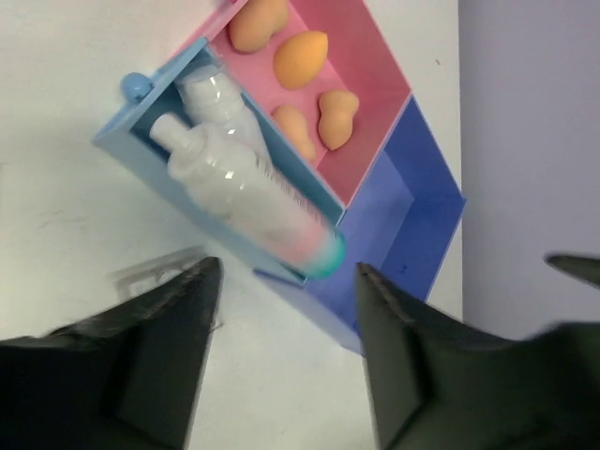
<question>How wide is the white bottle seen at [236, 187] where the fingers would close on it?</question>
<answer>0.041 metres.</answer>
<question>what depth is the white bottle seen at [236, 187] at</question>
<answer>0.191 metres.</answer>
